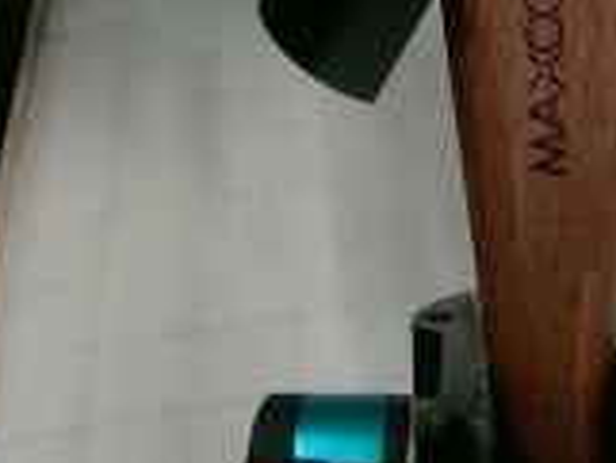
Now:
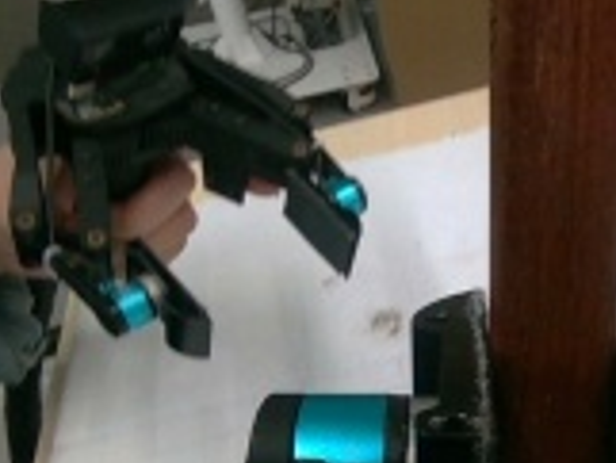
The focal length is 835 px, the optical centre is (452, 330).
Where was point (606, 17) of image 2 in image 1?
moved
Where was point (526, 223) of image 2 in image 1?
moved
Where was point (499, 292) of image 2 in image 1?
moved
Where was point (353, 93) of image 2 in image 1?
out of view
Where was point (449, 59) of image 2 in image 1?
out of view
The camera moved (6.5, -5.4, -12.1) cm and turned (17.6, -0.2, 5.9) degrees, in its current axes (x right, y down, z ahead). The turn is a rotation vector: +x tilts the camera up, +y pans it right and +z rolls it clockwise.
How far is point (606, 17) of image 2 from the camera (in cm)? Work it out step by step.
In image 1: it moved, so can't triangulate
Depth ≈ 7.6 cm
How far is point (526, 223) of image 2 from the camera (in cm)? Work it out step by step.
In image 1: it moved, so can't triangulate
Depth ≈ 8.4 cm
